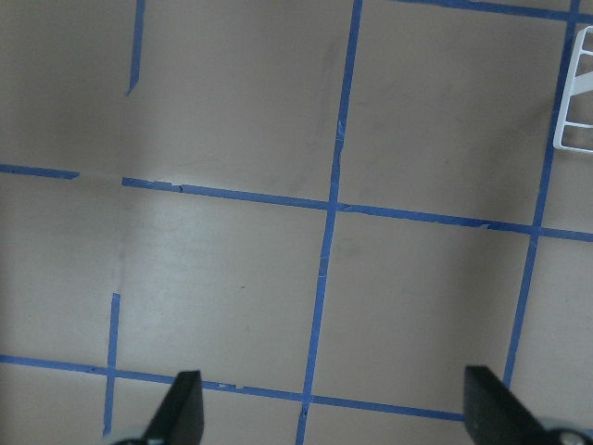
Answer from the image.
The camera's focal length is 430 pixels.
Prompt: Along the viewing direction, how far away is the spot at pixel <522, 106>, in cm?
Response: 48.5 cm.

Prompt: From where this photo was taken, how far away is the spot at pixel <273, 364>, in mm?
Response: 530 mm.

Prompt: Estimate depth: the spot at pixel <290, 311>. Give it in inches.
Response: 20.5 in.

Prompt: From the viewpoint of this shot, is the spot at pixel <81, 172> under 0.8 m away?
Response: Yes.

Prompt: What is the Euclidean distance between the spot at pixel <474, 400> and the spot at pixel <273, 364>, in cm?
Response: 42.1 cm.

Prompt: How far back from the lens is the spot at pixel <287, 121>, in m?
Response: 0.496 m.

